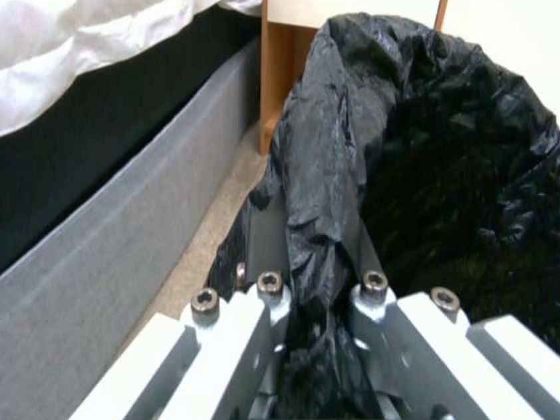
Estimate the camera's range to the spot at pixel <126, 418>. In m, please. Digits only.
0.062

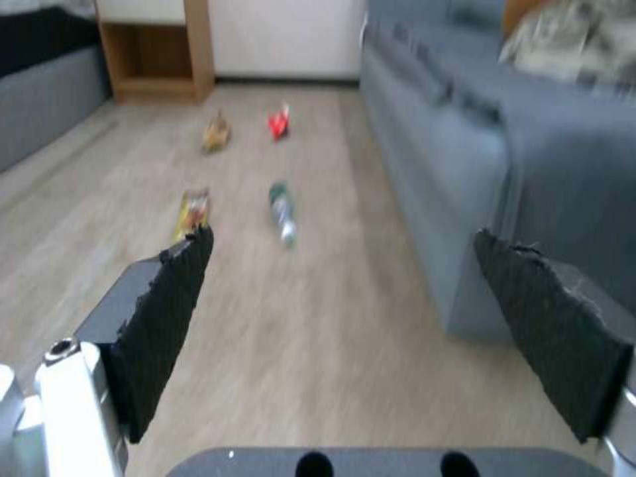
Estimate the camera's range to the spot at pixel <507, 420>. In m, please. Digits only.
0.490

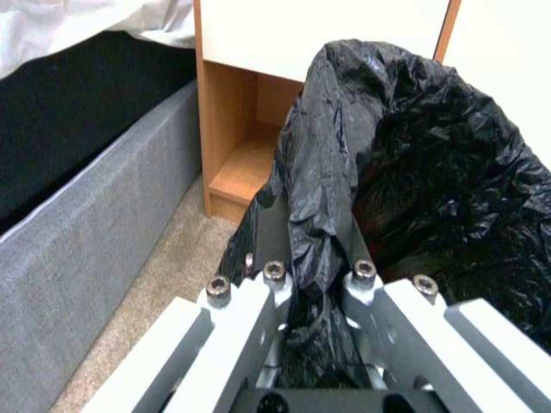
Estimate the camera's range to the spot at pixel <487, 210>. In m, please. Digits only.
0.205

